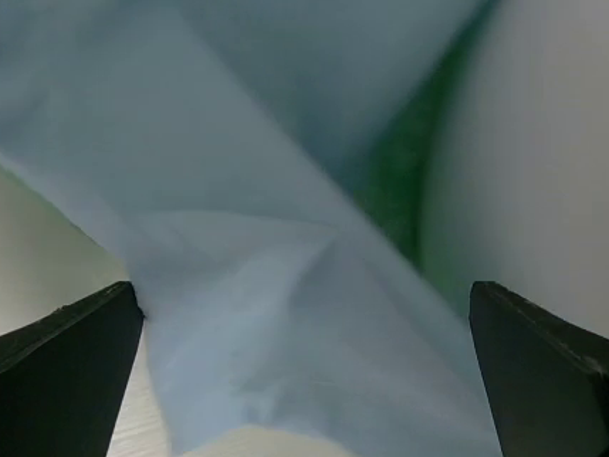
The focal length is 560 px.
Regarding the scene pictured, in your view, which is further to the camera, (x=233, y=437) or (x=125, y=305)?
(x=233, y=437)

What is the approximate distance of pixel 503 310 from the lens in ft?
0.396

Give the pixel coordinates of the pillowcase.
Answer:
[220, 253]

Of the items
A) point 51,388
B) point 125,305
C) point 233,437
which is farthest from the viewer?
point 233,437

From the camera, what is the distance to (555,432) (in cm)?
9.4

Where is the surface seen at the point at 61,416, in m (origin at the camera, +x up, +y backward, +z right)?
(-0.037, -0.108, -0.047)

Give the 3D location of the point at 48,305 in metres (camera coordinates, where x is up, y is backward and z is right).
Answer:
(-0.033, -0.242, -0.110)

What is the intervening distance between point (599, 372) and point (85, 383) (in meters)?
0.099

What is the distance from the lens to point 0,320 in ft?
0.750

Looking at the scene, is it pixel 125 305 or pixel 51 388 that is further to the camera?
pixel 125 305

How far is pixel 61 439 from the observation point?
0.108 metres

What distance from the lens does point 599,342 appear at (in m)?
0.095

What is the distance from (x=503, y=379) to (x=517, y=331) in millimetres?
15

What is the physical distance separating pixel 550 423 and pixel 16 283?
8.34 inches

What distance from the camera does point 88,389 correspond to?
0.121 m

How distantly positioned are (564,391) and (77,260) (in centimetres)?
21.5

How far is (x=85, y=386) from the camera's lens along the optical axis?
0.119 metres

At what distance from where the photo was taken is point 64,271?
0.246 metres
